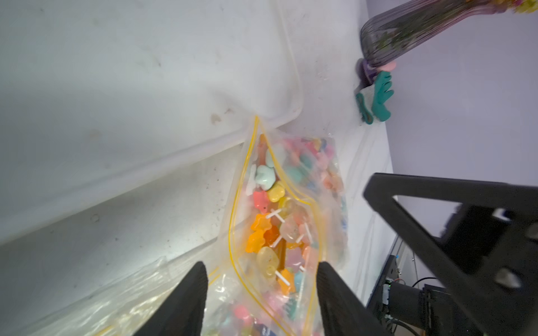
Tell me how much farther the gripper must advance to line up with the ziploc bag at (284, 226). 7.5 centimetres from the fingertips.
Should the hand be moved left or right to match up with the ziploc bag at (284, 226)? Hmm, right.
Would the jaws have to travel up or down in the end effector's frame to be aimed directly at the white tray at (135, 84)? For pointing at the white tray at (135, 84), the required vertical shift in the gripper's own frame is up.
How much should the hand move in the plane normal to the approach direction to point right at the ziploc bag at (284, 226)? Move the gripper 1.9 centimetres right and 4.3 centimetres down.
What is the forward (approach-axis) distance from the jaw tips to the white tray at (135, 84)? 6.6 centimetres ahead.
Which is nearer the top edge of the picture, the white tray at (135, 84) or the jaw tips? The white tray at (135, 84) is closer to the top edge than the jaw tips.
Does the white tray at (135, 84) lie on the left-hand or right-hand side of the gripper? That's left.
